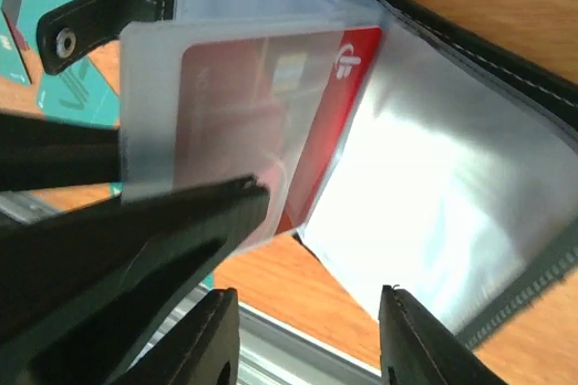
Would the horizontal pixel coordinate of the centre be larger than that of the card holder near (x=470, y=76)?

no

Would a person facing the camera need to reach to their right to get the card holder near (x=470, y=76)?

no

